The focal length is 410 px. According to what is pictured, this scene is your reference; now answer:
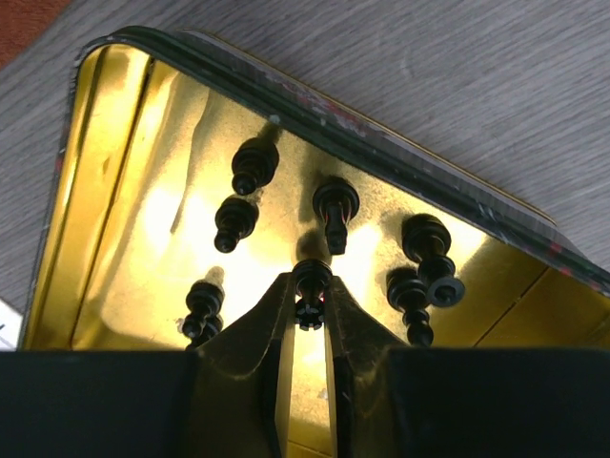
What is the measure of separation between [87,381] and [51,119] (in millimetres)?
154

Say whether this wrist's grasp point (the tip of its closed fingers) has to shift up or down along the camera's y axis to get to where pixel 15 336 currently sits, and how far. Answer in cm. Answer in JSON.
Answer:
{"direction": "down", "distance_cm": 3.3}

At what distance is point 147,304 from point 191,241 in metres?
0.042

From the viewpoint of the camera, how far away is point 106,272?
0.600 ft

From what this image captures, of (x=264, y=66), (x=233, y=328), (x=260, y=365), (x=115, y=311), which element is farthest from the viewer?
(x=115, y=311)

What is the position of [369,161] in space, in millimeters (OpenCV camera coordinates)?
(16, -17, 104)

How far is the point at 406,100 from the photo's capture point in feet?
0.472

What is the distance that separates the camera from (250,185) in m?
0.136

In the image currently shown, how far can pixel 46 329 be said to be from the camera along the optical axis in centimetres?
15.4

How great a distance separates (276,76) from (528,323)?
0.446 ft

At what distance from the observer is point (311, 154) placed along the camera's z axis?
0.151 meters

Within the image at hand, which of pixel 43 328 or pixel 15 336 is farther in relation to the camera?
pixel 15 336

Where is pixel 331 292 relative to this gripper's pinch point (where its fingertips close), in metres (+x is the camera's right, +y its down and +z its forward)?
(0.007, -0.001, -0.026)

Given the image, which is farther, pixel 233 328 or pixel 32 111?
pixel 32 111

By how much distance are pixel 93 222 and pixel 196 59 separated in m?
0.094

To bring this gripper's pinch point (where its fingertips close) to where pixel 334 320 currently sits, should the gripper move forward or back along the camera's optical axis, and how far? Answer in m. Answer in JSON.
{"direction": "back", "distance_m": 0.050}

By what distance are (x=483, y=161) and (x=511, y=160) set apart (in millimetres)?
10

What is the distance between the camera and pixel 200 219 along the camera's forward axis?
0.550 feet

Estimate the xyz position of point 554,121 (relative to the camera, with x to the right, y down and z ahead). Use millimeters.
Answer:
(89, -38, 143)

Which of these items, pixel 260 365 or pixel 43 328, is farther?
pixel 43 328

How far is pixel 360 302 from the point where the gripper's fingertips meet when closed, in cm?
4.2

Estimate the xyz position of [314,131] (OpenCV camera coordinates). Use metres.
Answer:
(0.002, -0.024, 0.102)

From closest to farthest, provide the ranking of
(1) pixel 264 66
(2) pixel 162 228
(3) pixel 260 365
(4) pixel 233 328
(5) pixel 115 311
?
(3) pixel 260 365, (4) pixel 233 328, (1) pixel 264 66, (2) pixel 162 228, (5) pixel 115 311

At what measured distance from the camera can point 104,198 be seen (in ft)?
0.524

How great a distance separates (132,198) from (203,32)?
0.227 feet

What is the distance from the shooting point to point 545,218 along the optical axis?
158 mm

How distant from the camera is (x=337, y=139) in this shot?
0.342ft
